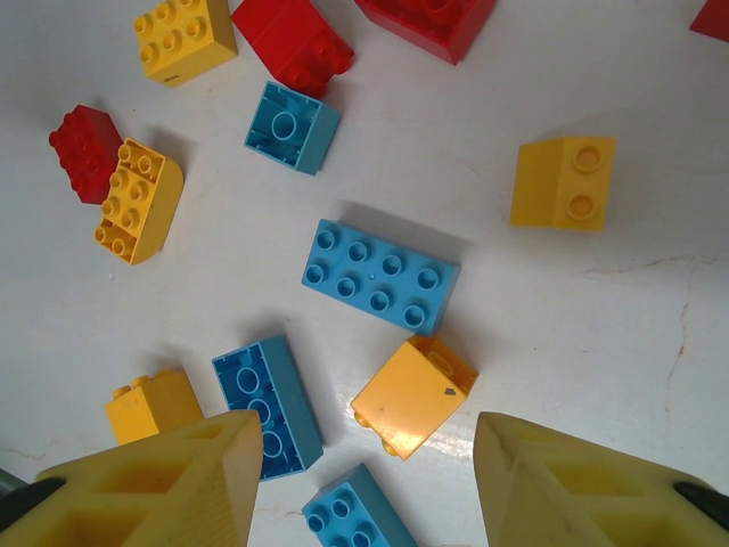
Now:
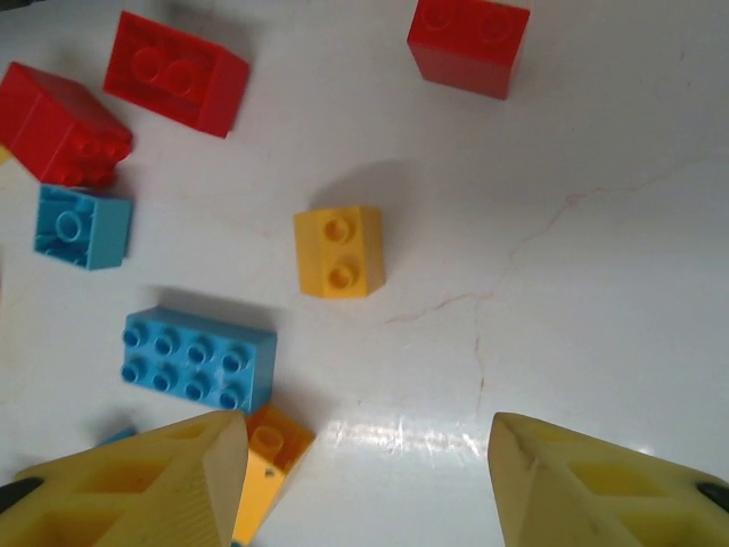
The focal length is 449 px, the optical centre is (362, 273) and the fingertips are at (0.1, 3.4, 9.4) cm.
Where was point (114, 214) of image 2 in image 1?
[326, 123]
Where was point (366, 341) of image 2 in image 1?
[558, 288]
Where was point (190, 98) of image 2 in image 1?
[443, 15]
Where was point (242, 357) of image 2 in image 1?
[438, 275]
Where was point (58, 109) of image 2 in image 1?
[311, 11]
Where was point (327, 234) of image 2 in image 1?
[577, 160]
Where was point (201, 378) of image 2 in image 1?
[387, 291]
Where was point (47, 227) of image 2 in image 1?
[261, 124]
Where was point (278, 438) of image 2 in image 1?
[447, 366]
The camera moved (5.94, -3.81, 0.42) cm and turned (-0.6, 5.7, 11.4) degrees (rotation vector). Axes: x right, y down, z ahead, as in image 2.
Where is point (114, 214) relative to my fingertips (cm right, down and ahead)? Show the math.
Same point in image 1: (326, 123)
Lens distortion: small
Corrected for the turn = (326, 123) rotated by (0.6, -5.7, -11.4) degrees = (250, 130)
Disparity in x = 250 - 114 = 136 px
Pixels from centre = 250 - 362 = -112 px
Depth = (focal length * move right - pixels from centre * move ahead) / disparity = (449 * 5.94 - (-112) * 0.42) / 136 = (2667.06 - (-47.04)) / 136 = 2714.1 / 136 = 20.0 cm
Right of the camera: about -11.2 cm
Down from the camera: about -2.6 cm
From the fingertips = (right, down, depth) - fingertips = (-11.2, -2.6, 20.0) - (0.1, 3.4, 9.4) = (-11.3, -6.0, 10.6) cm
Between the fingers? no
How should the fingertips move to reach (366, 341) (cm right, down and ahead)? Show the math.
Same point in image 1: (558, 288)
Lens distortion: small
Corrected for the turn = (558, 288) rotated by (0.6, -5.7, -11.4) degrees = (506, 250)
Disparity in x = 506 - 366 = 140 px
Pixels from centre = 506 - 362 = 144 px
Depth = (focal length * move right - pixels from centre * move ahead) / disparity = (449 * 5.94 - 144 * 0.42) / 140 = (2667.06 - 60.48) / 140 = 2606.58 / 140 = 18.6 cm
Right of the camera = (x - centre x) * depth / focal length = (366 - 362) * 18.6 / 449 = 0.2 cm
Down from the camera = (y - centre y) * depth / focal length = (341 - 273) * 18.6 / 449 = 2.8 cm
From the fingertips = (right, down, depth) - fingertips = (0.2, 2.8, 18.6) - (0.1, 3.4, 9.4) = (0.1, -0.6, 9.2) cm
Between the fingers? no
